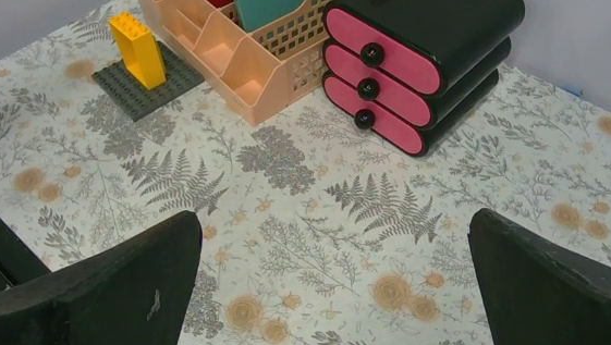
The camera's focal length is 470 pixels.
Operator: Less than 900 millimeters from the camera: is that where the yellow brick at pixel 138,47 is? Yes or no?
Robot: yes
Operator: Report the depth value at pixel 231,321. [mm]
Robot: 541 millimeters
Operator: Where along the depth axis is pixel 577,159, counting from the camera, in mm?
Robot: 660 millimeters
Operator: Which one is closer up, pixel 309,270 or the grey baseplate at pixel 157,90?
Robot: pixel 309,270
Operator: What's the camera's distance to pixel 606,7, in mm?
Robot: 623 millimeters
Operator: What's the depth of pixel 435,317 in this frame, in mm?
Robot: 534 millimeters
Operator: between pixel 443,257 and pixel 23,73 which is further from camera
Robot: pixel 23,73
